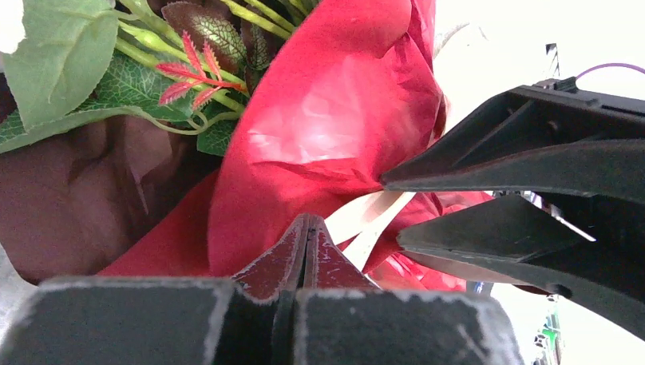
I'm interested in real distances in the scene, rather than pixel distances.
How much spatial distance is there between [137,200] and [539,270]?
0.180 m

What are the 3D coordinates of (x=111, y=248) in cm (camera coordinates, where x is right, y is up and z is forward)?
(-8.7, -2.7, 14.2)

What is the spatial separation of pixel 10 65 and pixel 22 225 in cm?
6.0

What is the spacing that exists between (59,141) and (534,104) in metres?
0.196

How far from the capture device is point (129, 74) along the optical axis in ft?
0.426

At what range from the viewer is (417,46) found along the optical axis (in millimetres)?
182

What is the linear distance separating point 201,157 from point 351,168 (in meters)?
0.076

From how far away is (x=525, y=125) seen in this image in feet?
0.507

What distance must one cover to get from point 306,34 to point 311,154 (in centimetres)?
4.7

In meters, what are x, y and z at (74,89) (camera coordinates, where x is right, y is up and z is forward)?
(-0.077, 0.029, 0.106)

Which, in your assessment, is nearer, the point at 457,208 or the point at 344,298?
the point at 344,298

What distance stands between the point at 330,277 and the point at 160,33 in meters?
0.105

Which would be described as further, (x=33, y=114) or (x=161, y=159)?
(x=161, y=159)

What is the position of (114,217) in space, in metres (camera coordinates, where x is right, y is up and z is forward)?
(-0.087, -0.015, 0.144)

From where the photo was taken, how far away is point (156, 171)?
0.519 feet

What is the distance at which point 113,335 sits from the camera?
31 millimetres

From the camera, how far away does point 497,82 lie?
465 millimetres

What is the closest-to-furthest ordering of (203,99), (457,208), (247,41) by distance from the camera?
1. (203,99)
2. (247,41)
3. (457,208)

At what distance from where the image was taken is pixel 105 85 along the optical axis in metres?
0.127

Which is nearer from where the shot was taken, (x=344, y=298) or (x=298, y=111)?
(x=344, y=298)

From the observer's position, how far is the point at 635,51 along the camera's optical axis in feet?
2.033

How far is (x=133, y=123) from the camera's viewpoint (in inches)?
5.90

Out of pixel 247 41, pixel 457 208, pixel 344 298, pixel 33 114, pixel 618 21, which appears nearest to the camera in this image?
pixel 344 298
